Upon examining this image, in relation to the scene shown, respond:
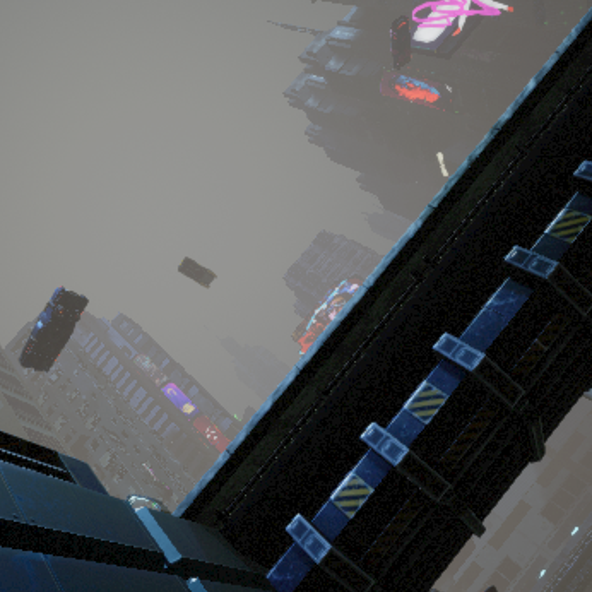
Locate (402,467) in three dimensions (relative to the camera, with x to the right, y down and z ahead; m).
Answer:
(1.13, 1.89, 5.95)

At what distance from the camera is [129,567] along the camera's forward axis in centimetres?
420

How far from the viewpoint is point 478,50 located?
8212 centimetres

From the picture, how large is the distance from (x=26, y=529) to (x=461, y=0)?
7214 cm

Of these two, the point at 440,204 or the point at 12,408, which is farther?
the point at 12,408

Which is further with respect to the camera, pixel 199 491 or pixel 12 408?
pixel 12 408

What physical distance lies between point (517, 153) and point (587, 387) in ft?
11.2

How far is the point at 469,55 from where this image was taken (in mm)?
82374

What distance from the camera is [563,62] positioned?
7413 millimetres

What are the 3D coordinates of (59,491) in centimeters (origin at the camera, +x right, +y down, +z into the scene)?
(-189, 157, 412)

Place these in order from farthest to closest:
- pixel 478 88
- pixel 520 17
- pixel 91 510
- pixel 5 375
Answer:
pixel 478 88 → pixel 520 17 → pixel 5 375 → pixel 91 510

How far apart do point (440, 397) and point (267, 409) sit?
6.40 ft

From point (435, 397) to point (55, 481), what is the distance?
161 inches

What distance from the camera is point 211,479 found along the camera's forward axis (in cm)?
608

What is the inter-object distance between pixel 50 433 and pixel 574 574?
50.1 meters

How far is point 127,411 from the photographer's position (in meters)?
75.9

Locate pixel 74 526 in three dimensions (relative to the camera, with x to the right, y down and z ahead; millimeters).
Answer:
(-1648, 1714, 3832)

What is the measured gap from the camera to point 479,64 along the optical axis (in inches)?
3175

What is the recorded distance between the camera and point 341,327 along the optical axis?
667 cm

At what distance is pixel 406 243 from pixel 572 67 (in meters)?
3.39

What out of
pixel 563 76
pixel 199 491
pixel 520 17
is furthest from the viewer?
pixel 520 17

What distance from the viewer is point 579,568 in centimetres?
4639

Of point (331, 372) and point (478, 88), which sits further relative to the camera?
point (478, 88)
